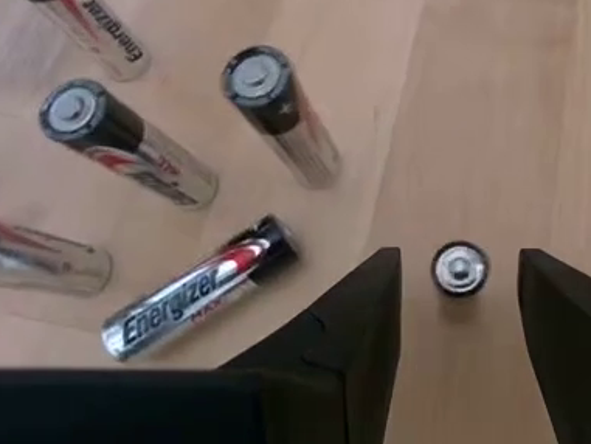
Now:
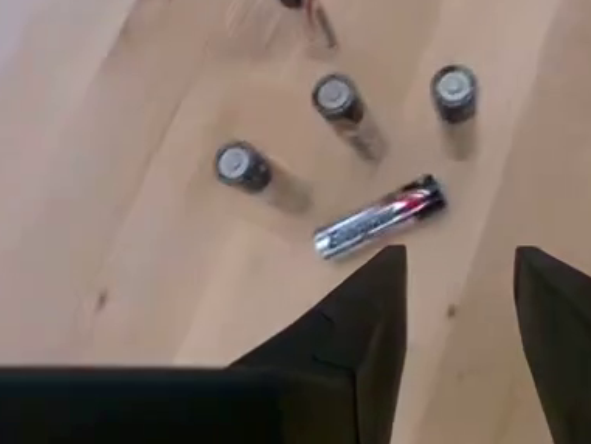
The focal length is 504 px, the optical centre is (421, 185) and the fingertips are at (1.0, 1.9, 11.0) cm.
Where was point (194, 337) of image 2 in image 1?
out of view
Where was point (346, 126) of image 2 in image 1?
[117, 158]
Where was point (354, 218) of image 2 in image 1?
[163, 294]
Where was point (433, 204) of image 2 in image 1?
[279, 256]
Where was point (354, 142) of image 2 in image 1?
[149, 181]
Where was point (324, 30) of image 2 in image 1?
[116, 36]
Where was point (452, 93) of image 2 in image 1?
[253, 86]
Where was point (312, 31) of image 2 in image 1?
[92, 37]
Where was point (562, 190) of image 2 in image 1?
[459, 211]
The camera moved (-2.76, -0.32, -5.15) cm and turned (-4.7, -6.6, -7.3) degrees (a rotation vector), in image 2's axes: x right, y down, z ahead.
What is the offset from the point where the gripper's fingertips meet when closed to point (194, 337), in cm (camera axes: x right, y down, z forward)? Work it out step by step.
In image 1: out of view, so can't triangulate
Depth by eye ≈ 19.2 cm
Right of the camera = (x - centre x) * depth / focal length = (194 - 421) * 19.2 / 504 = -8.6 cm
Down from the camera = (y - centre y) * depth / focal length = (337 - 185) * 19.2 / 504 = 5.8 cm
From the fingertips = (right, down, depth) - fingertips = (-8.6, 5.8, 19.2) - (1.0, 1.9, 11.0) = (-9.6, 3.9, 8.2) cm
Would closing now pinch that exact spot? no
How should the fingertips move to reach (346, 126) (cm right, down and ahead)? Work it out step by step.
In image 1: (117, 158)
Lens distortion: small
Without the rotation = (117, 158) rotated by (4.7, 6.6, 7.3) degrees = (197, 86)
Shift in x = 197 - 346 = -149 px
Pixels from centre = 197 - 421 = -224 px
Depth = (focal length * move right - pixels from centre * move ahead) / shift = (504 * (-2.76) - (-224) * (-5.15)) / (-149) = (-1391.04 - 1153.6) / (-149) = -2544.64 / (-149) = 17.1 cm
Right of the camera = (x - centre x) * depth / focal length = (346 - 421) * 17.1 / 504 = -2.5 cm
Down from the camera = (y - centre y) * depth / focal length = (126 - 185) * 17.1 / 504 = -2.0 cm
From the fingertips = (right, down, depth) - fingertips = (-2.5, -2.0, 17.1) - (1.0, 1.9, 11.0) = (-3.5, -3.9, 6.1) cm
Would closing now pinch that exact spot? no
